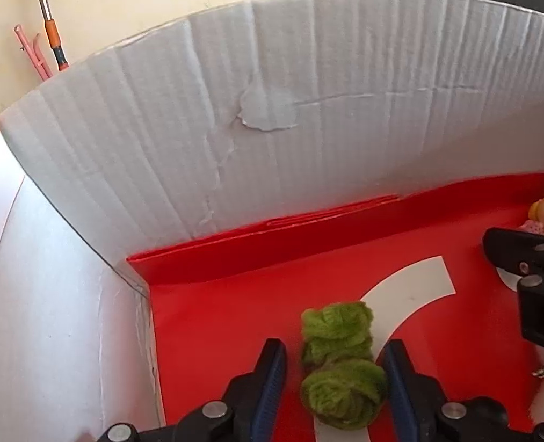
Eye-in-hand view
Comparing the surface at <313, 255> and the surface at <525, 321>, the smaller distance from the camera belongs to the surface at <525, 321>.
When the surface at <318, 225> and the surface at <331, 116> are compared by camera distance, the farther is the surface at <318, 225>.
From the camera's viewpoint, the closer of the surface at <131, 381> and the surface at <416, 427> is the surface at <416, 427>.
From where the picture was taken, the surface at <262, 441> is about 2.9 inches away.
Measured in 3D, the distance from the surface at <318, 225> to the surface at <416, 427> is 3.3 inches.
